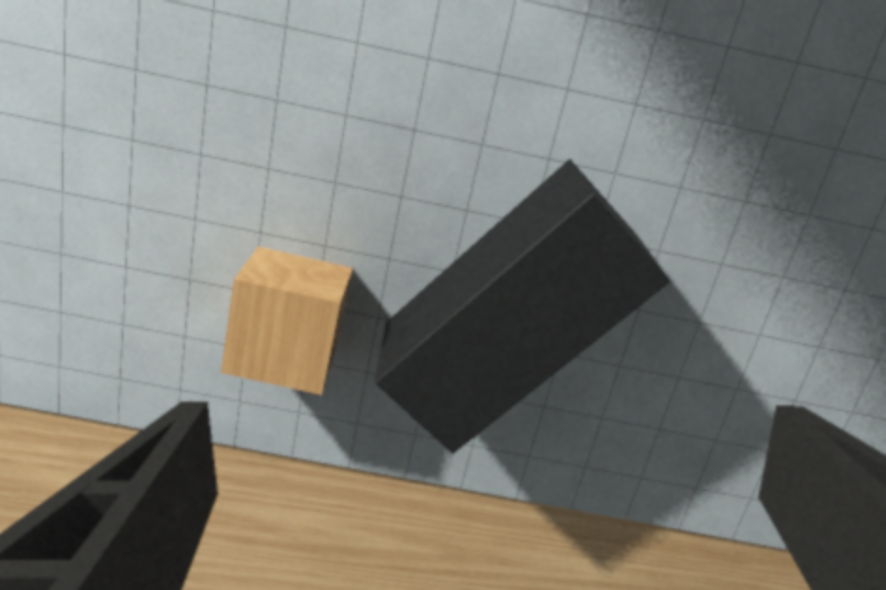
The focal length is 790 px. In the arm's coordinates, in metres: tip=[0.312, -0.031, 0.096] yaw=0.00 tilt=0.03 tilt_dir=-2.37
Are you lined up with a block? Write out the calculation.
Block: pixel (514, 309)
Where the gripper would land: (471, 211)
Offset right in the picture ~ 0.012 m
Offset up in the picture ~ -0.016 m
Picture right, in the arm's axes = (cos(yaw), sin(yaw)) = (cos(0.00), sin(0.00)) = (1.000, 0.000)
Picture up, in the arm's axes = (-sin(yaw), cos(yaw)) = (0.000, 1.000)
Move = offset right * picture right + offset up * picture up = 0.012 * (1.000, 0.000) + (-0.016) * (0.000, 1.000) = (0.012, -0.016) m
New position = tip + move = (0.312, -0.031) + (0.012, -0.016) = (0.324, -0.047) m
Distance to move = sqrt(0.012**2 + (-0.016)**2) = 0.02000 m
Lined up (within 0.02 m)? 0.02000 >= 0.02, so no
